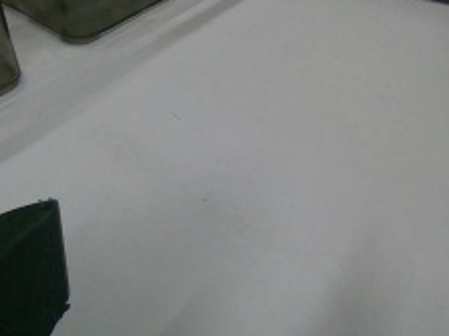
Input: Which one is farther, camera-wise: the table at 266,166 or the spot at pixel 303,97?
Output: The spot at pixel 303,97
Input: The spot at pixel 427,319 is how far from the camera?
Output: 14.2 centimeters
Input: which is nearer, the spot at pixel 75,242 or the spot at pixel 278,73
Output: The spot at pixel 75,242
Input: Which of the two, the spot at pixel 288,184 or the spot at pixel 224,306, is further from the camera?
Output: The spot at pixel 288,184
